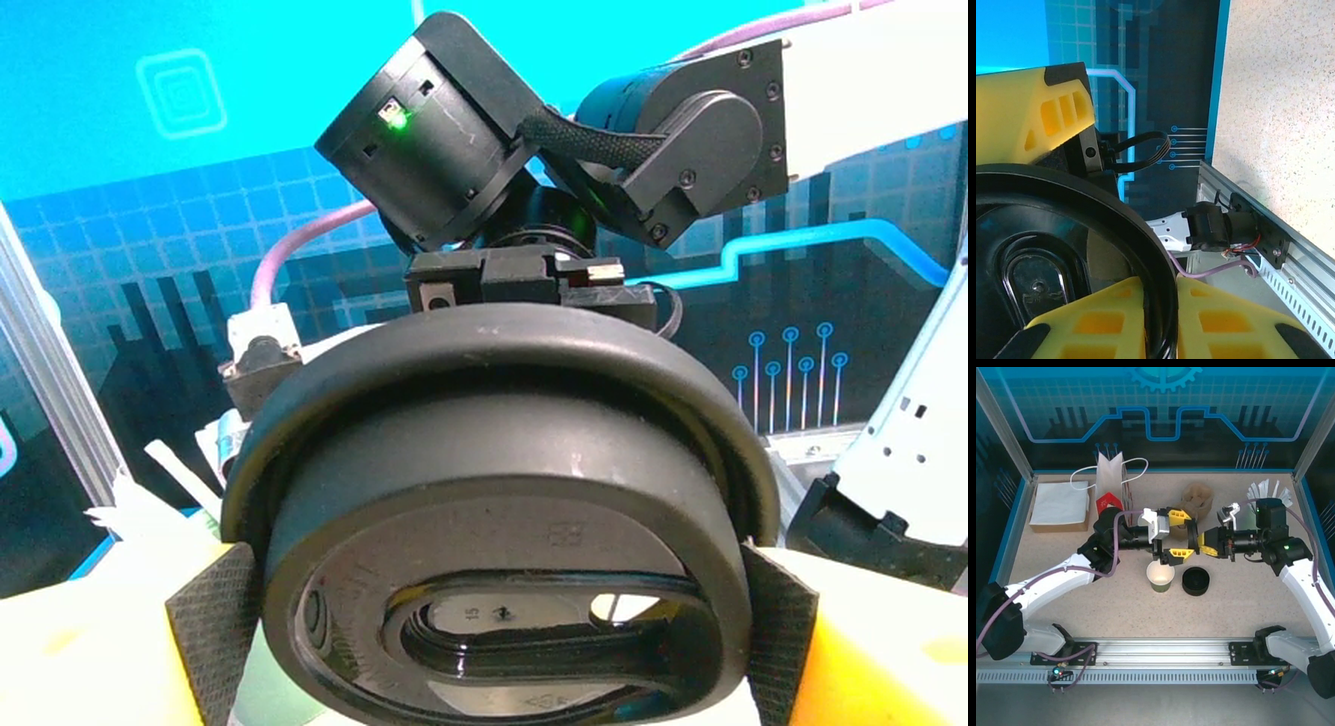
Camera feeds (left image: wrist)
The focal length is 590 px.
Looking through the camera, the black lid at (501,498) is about 7.1 cm away.
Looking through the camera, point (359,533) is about 7.4 cm away.
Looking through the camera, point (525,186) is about 24.1 cm away.
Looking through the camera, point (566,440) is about 7.1 cm away.
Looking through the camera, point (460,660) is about 10.1 cm away.
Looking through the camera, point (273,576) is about 7.9 cm away.
